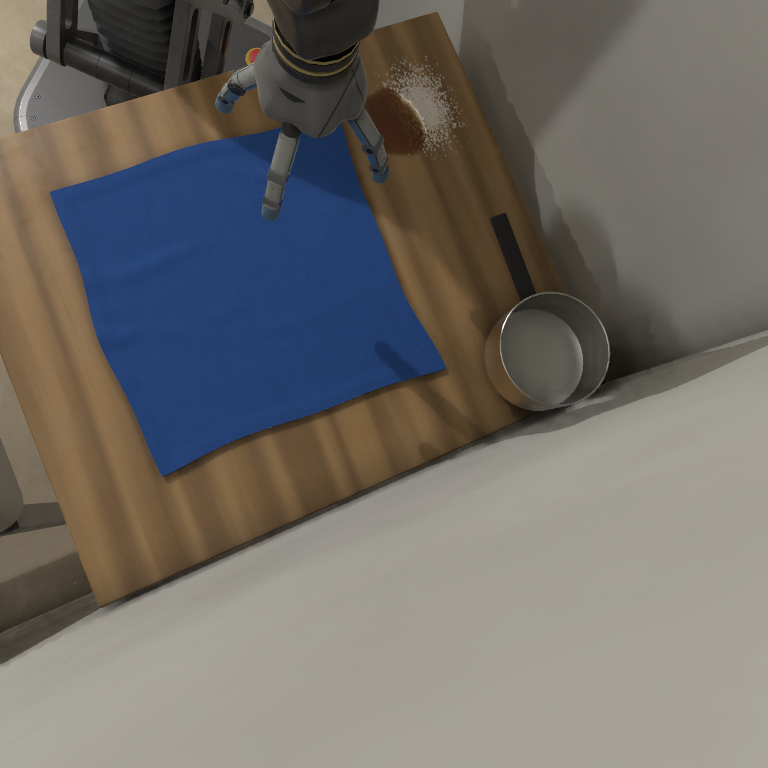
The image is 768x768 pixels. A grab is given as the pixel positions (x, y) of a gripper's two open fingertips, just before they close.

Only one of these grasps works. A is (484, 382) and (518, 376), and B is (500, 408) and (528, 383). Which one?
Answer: B

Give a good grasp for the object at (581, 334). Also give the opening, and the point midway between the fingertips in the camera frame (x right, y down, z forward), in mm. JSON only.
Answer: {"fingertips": [[479, 348], [504, 349]], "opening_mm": 28, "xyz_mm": [117, -38, 766]}

